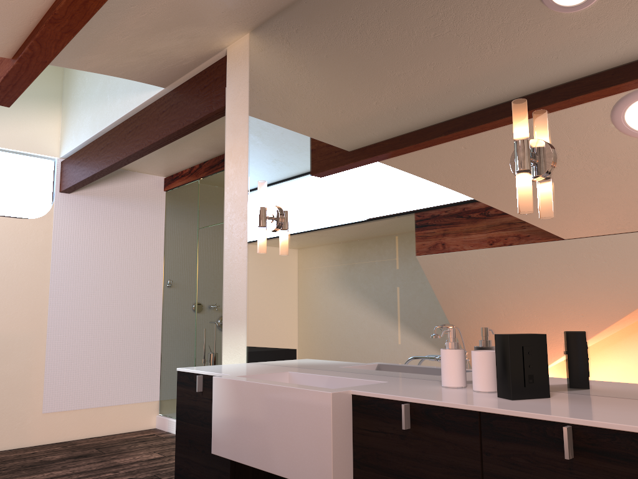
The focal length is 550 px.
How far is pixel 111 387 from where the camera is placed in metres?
5.14

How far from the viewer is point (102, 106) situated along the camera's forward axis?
14.2 ft

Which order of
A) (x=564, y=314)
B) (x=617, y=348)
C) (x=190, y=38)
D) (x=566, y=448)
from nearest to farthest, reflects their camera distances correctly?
(x=566, y=448)
(x=617, y=348)
(x=564, y=314)
(x=190, y=38)

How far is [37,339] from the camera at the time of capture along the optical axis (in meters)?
4.75

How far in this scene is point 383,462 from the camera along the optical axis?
4.91ft

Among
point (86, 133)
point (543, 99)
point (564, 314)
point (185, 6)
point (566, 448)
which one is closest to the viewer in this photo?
point (566, 448)

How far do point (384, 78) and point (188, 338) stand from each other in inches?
143

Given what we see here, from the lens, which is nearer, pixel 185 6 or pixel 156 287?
pixel 185 6

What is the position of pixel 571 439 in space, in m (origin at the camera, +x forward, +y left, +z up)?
(1.13, -0.52, -0.36)

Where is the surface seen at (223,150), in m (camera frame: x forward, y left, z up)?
(4.84, 0.83, 0.97)

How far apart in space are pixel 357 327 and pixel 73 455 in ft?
10.9

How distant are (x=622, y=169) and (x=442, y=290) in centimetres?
63

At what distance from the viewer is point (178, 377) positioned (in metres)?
2.34

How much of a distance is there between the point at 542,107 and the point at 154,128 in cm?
268

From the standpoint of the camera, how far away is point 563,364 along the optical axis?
4.95ft

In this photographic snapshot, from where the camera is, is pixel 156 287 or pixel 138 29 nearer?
pixel 138 29

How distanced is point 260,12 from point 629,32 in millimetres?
1681

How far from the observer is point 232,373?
2.10m

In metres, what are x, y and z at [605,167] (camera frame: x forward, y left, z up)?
(1.47, -0.76, 0.25)

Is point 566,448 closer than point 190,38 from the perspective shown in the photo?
Yes

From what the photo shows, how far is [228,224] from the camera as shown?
283cm

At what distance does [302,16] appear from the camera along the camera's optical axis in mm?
2536

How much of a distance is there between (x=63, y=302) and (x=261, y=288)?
10.2 feet
